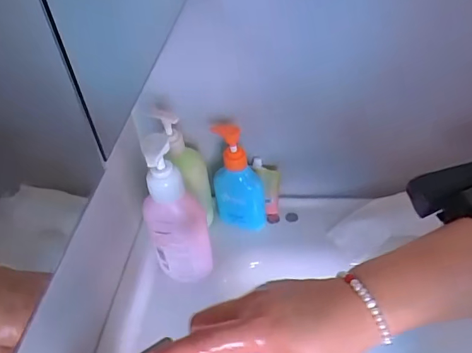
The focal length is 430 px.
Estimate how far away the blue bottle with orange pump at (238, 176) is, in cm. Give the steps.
Edges: (233, 123), (243, 228)
True size ≈ 14.7 cm
Size in pixels = √((243 − 233)² + (228 − 123)²) = 105 px
Depth = focal length × true size / size in pixels = 430 × 14.7 / 105 = 60.2 cm
